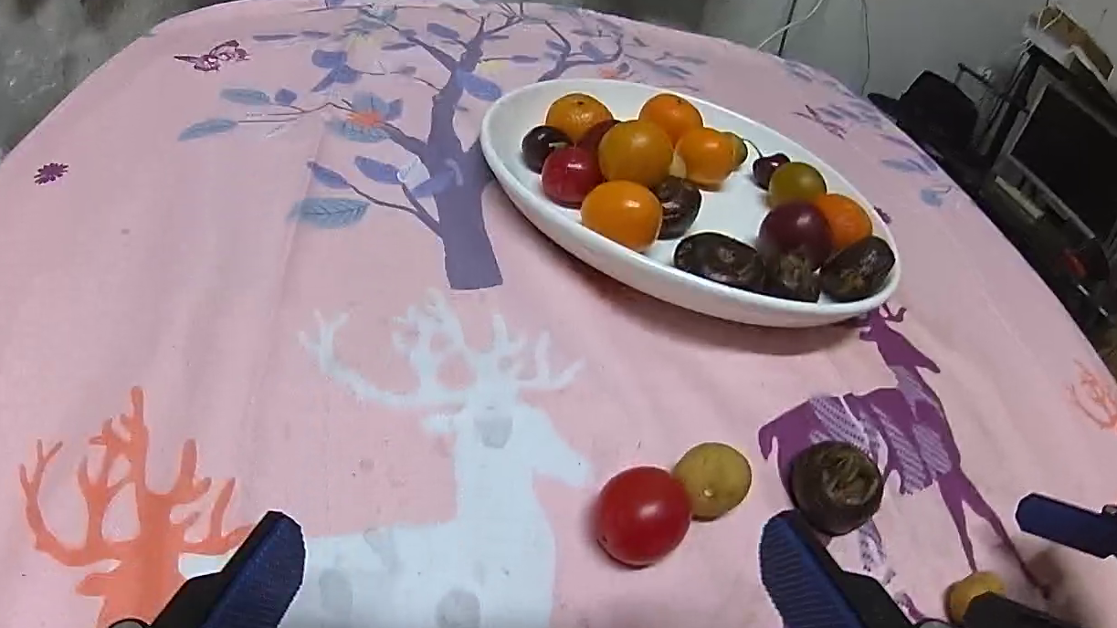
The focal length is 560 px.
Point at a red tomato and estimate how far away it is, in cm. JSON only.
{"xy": [641, 518], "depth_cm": 15.8}
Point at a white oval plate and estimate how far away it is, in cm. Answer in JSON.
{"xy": [732, 208], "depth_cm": 32.9}
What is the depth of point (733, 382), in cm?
22.8
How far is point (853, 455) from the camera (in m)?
0.188
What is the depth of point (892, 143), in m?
0.518
